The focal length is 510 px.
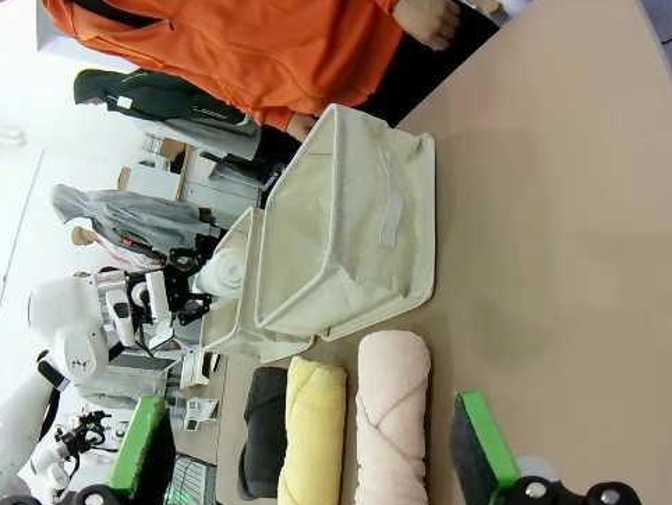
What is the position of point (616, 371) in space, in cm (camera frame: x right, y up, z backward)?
(19.8, -8.2, -31.1)

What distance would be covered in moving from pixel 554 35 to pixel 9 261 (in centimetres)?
528.6

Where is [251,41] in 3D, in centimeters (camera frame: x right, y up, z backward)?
(-13.6, 34.9, -77.5)

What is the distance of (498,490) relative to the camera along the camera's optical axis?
0.312ft

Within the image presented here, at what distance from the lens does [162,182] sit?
343.6 centimetres

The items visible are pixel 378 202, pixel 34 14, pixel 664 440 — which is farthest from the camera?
pixel 34 14

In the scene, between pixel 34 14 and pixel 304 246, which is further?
pixel 34 14

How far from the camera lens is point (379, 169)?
551 mm

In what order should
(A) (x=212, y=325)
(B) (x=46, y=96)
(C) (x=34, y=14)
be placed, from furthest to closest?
1. (B) (x=46, y=96)
2. (C) (x=34, y=14)
3. (A) (x=212, y=325)

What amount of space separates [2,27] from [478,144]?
3.891m

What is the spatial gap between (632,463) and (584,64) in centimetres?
33.1

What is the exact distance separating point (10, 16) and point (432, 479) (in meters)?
3.935

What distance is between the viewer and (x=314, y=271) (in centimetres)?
78.6

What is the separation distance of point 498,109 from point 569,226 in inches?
6.91

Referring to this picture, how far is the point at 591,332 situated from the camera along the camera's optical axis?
340 millimetres

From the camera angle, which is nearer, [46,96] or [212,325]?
[212,325]

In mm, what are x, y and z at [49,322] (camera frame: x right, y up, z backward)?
(-476, -113, -740)

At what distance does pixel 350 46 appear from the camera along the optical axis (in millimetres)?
811

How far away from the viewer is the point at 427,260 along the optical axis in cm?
54.5

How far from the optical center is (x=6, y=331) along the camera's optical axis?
14.187ft

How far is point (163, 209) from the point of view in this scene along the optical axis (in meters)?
2.870

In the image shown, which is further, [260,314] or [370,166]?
[260,314]

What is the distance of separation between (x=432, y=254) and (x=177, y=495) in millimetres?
2468
